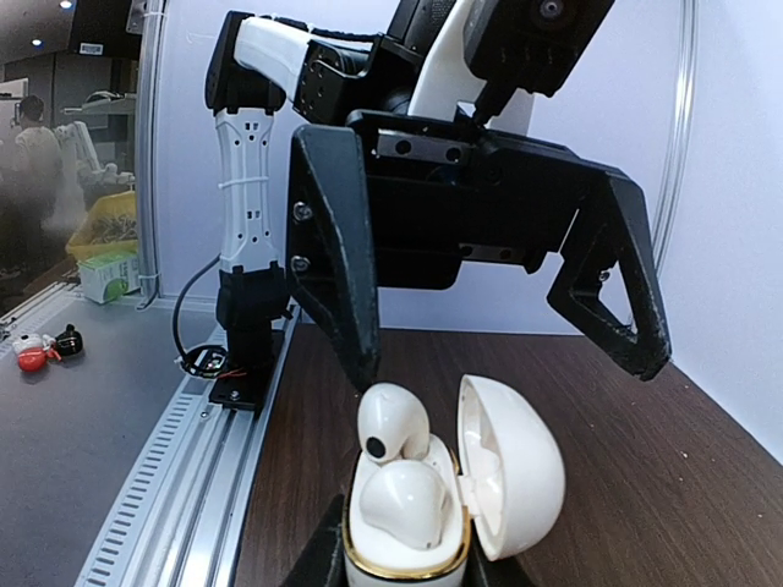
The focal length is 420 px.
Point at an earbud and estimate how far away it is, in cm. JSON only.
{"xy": [393, 416], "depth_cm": 8.4}
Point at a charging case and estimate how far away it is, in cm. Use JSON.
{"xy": [518, 489], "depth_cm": 5.8}
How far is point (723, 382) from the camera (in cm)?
56.0
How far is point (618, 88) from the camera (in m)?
0.652
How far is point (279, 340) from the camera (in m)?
0.624
